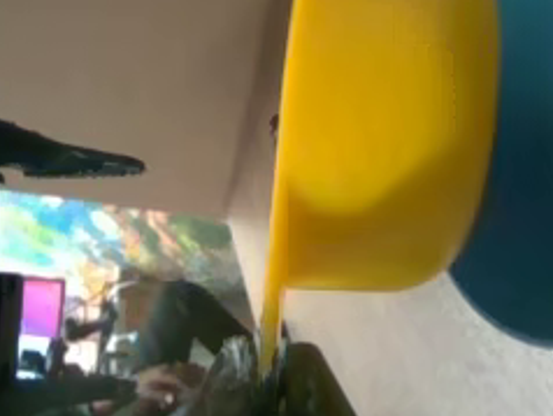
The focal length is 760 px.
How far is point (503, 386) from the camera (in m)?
0.367
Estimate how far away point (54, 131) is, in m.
1.034
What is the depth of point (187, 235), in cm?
266.5
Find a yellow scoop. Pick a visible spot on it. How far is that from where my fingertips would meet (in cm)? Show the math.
Where the fingertips would meet: at (279, 380), depth ≈ 9.5 cm
Yellow scoop: at (393, 26), depth ≈ 10.2 cm
Ahead = object depth − fingertip depth = 10.2 − 9.5 = 0.7 cm
Right of the fingertips ≈ 1.5 cm
Down from the fingertips ≈ -4.5 cm
Distance = √(ahead² + right² + down²) = √(0.7² + 1.5² + (-4.5)²) = 4.8 cm
